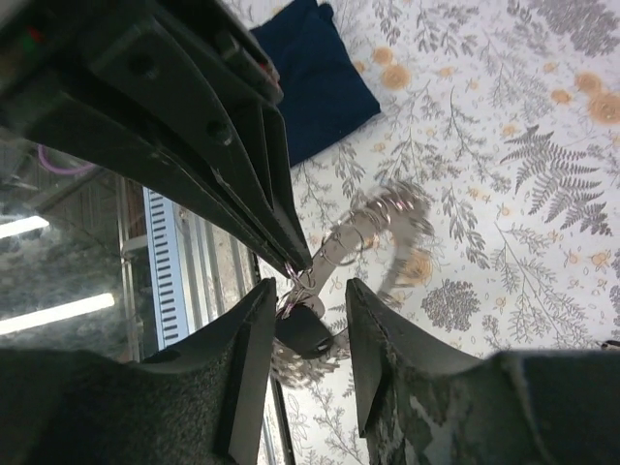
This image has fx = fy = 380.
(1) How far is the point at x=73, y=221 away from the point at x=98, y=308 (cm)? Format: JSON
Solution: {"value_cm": 13.4}
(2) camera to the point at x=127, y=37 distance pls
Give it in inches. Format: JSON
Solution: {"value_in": 3.7}
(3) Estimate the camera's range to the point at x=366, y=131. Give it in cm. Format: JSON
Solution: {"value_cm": 49.8}
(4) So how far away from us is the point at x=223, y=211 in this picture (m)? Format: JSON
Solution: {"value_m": 0.151}
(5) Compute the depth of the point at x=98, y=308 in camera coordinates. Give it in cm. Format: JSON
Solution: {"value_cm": 48.2}
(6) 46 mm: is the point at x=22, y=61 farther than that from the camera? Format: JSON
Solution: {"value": true}
